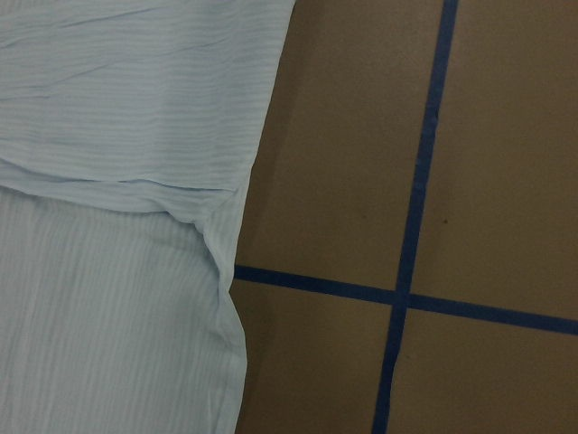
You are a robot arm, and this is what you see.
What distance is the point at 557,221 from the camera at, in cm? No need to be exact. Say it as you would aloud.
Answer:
Twenty-eight centimetres
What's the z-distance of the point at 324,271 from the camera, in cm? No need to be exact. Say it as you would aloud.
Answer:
Twenty-nine centimetres
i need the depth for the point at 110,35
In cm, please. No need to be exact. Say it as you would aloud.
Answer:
Thirty centimetres
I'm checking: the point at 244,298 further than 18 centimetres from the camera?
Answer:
Yes
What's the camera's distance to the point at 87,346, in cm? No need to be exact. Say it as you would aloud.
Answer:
Twenty-nine centimetres
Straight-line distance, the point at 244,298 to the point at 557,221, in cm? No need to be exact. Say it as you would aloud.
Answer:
Twenty-two centimetres
